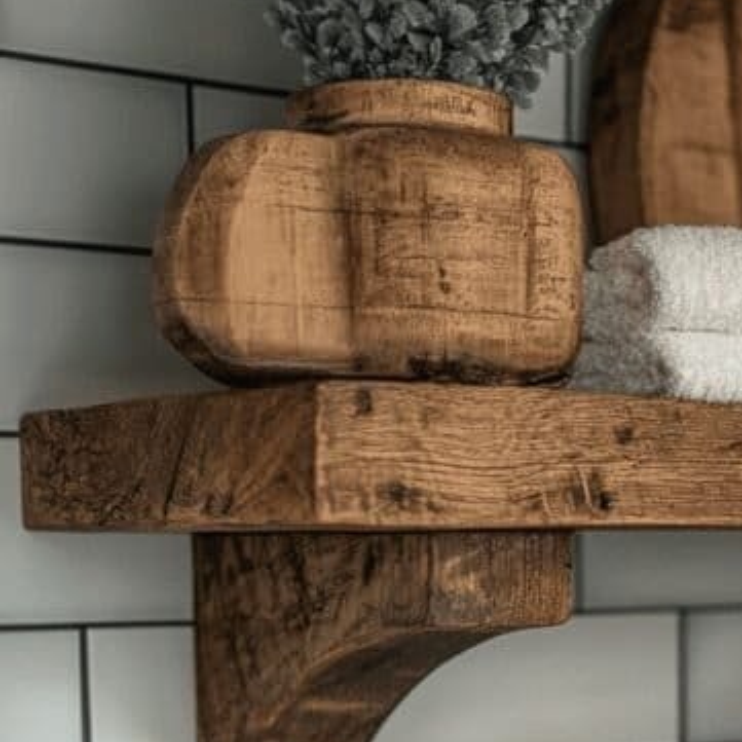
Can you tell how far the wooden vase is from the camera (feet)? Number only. 5.0
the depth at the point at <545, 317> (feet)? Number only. 5.1
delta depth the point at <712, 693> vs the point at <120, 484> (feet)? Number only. 1.1
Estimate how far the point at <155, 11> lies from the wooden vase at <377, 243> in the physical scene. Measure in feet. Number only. 0.7
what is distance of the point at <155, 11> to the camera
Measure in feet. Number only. 5.4
